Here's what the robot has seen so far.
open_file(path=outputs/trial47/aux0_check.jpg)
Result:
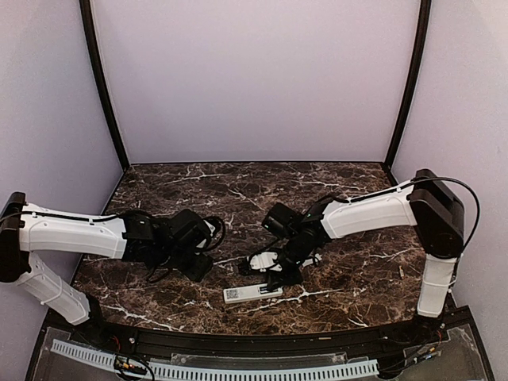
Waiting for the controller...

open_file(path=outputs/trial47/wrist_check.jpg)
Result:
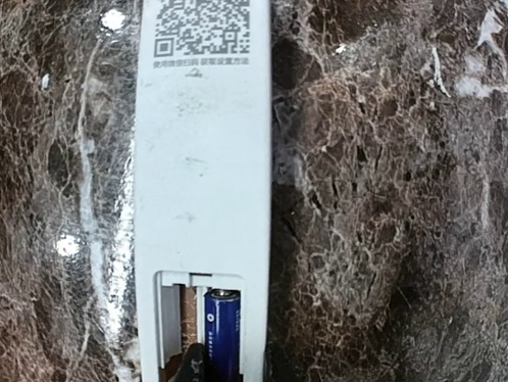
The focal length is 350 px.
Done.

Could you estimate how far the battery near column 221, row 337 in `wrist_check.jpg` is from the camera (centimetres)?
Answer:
8.8
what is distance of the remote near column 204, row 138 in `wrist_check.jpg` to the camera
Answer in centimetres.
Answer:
8.3
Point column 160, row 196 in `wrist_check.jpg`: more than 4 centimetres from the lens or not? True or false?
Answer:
true
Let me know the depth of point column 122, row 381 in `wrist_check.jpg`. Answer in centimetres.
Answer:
10.8
